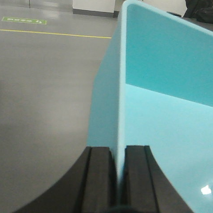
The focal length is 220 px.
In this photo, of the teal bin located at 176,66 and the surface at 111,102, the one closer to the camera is the surface at 111,102.
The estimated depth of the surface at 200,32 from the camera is 211 mm.
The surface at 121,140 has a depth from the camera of 116 mm.
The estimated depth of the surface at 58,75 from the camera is 2102 mm.
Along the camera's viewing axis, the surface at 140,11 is 188 mm out.
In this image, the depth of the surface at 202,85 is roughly 265 mm.
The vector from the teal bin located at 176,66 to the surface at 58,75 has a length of 1955 mm.
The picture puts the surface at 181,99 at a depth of 285 mm.
